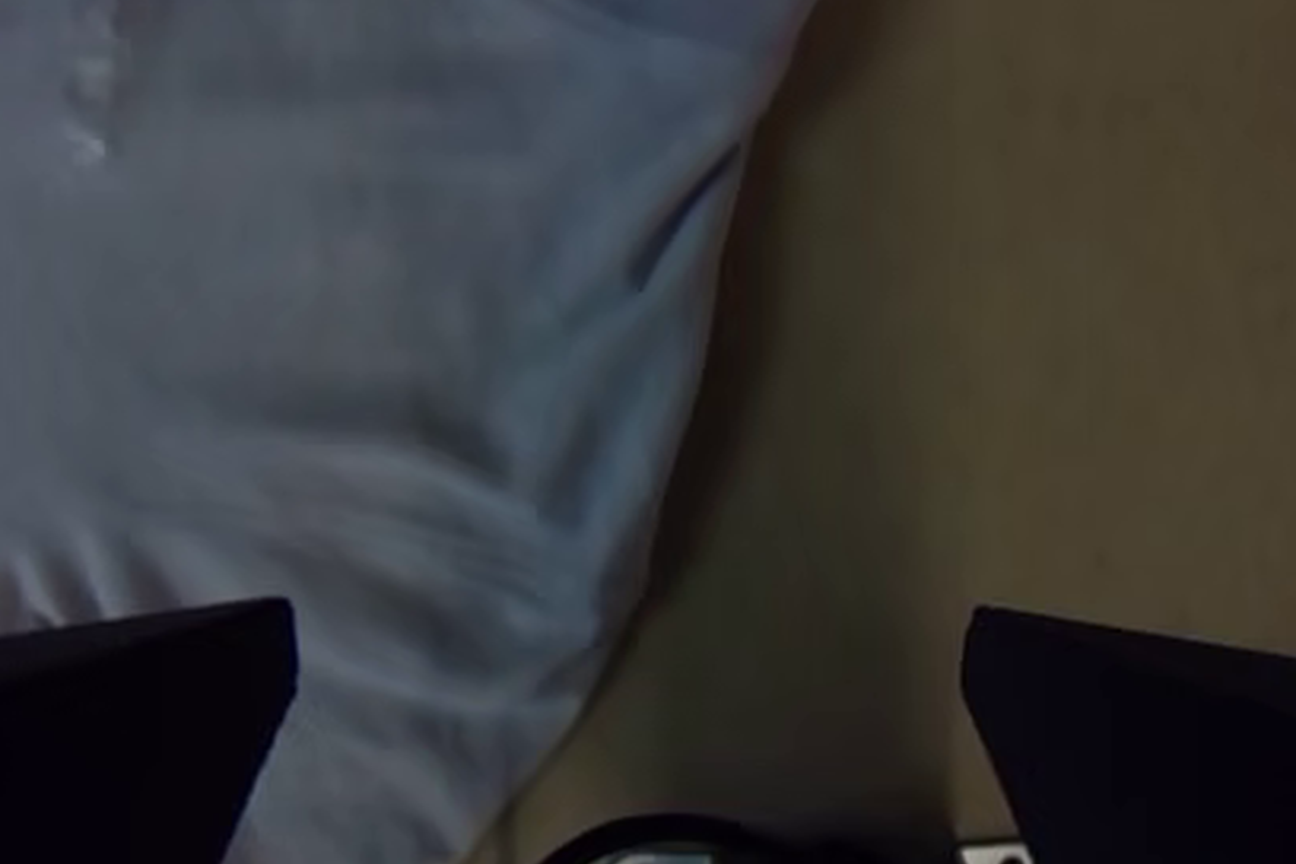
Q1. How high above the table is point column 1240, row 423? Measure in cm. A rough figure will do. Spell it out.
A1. zero centimetres

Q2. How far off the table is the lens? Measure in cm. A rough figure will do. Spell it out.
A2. twenty-four centimetres

